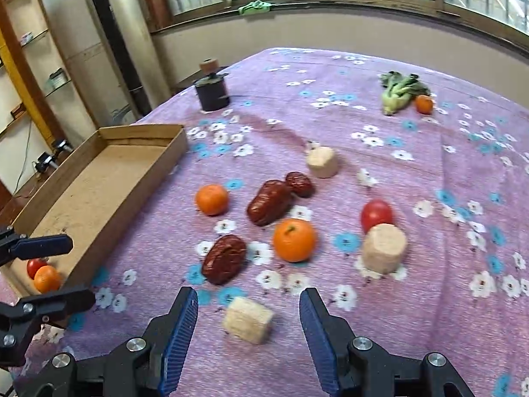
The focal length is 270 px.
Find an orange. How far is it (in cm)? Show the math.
Pixel: (295, 237)
Opposite edges: (289, 262), (299, 219)
Apparent size = √((299 - 289)² + (262 - 219)²) = 44 px
Physical size ≈ 3.4 cm
Distance = focal length · physical size / apparent size = 270 · 3.4 / 44 = 20.9 cm
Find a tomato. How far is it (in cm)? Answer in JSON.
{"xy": [377, 211], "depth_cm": 20.3}
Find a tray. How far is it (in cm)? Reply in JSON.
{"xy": [90, 200], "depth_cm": 33.6}
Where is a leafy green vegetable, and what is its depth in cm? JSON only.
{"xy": [401, 89], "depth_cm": 33.8}
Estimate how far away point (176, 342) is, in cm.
8.3
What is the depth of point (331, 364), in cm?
7.1
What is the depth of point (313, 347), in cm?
9.0
